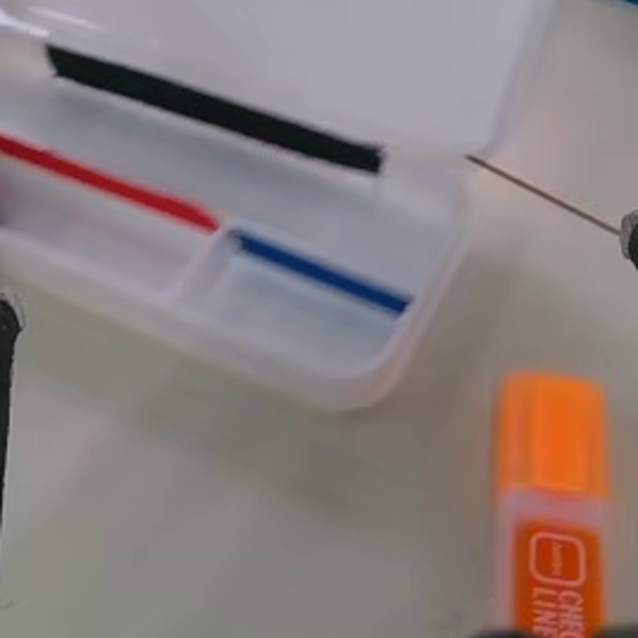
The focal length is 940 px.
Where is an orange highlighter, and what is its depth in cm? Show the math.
Pixel: (558, 503)
Opposite edges: (496, 513), (608, 513)
Size in the image = 608 − 496 = 112 px
True size ≈ 2.8 cm
Depth = focal length × true size ÷ size in the image = 940 × 2.8 ÷ 112 = 23.5 cm
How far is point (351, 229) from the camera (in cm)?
30.4
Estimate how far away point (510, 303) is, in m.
0.29
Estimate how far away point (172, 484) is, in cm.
24.3
